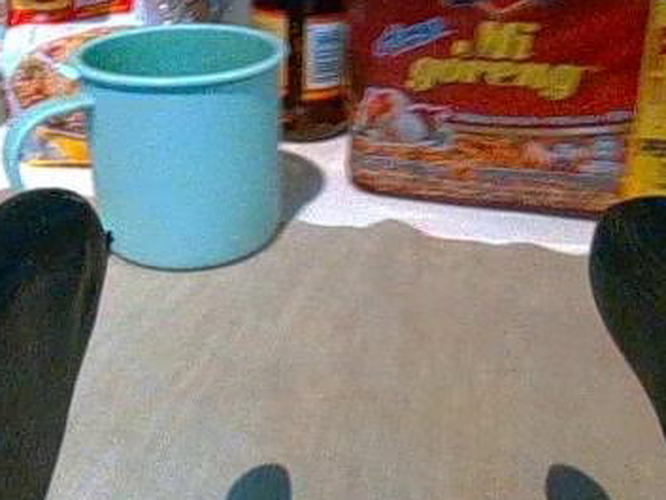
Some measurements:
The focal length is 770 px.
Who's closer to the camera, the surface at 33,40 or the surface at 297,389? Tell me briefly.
Looks like the surface at 297,389.
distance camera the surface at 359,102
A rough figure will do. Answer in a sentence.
The surface at 359,102 sits about 34 cm away.
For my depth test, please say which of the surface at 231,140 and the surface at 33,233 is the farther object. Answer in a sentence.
The farther one is the surface at 231,140.
